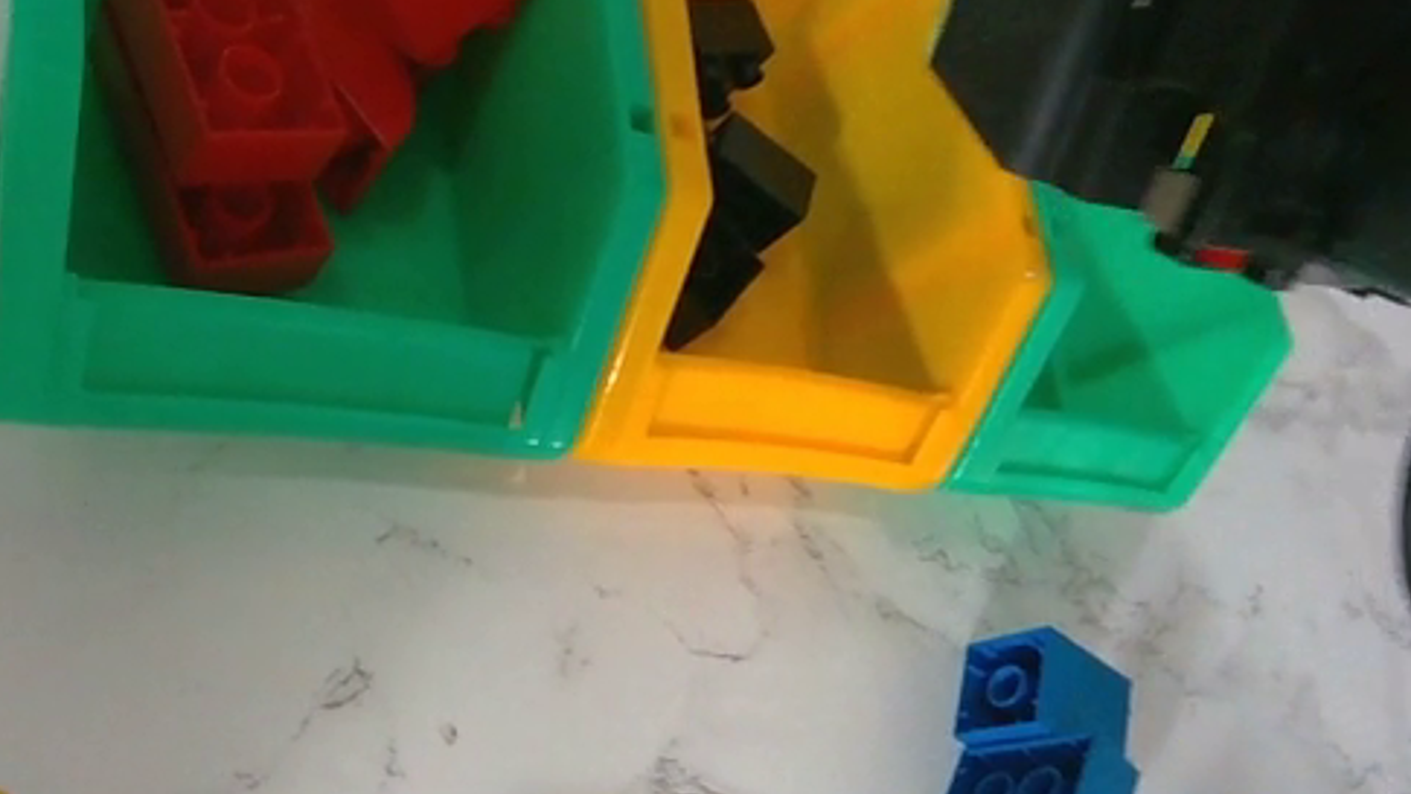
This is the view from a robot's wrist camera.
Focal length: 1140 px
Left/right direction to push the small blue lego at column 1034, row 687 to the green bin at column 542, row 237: left.
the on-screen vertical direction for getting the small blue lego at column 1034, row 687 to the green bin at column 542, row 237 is up
